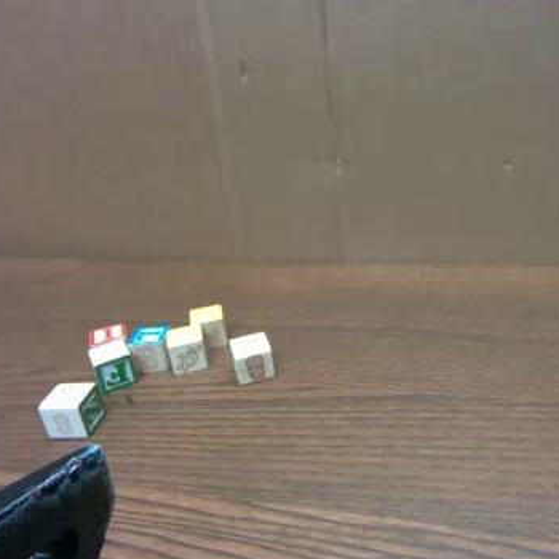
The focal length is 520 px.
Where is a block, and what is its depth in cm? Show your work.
Position in the image: (72, 412)
Opposite edges: (70, 383), (74, 439)
Size in the image = √((74 − 70)² + (439 − 383)²) = 56 px
Physical size ≈ 4.2 cm
Depth = focal length × physical size ÷ size in the image = 520 × 4.2 ÷ 56 = 39.0 cm
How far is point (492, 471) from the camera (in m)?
0.34
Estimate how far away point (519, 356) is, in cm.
44.8
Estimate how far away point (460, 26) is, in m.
0.52
